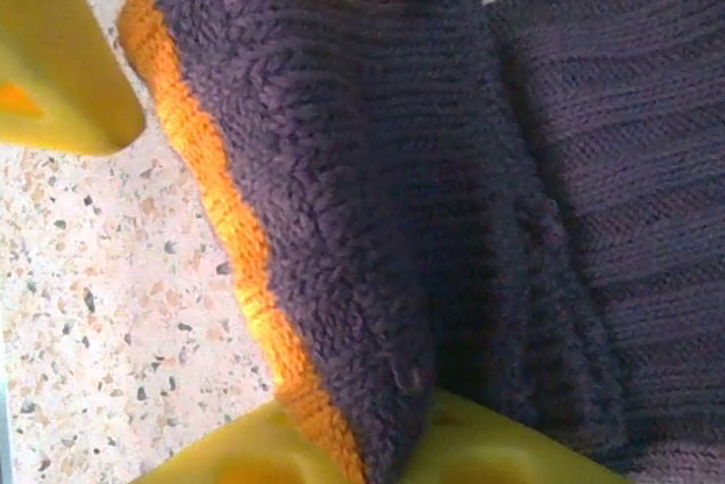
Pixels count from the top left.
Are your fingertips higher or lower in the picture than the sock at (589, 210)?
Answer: lower
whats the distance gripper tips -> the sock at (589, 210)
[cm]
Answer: 4.3 cm
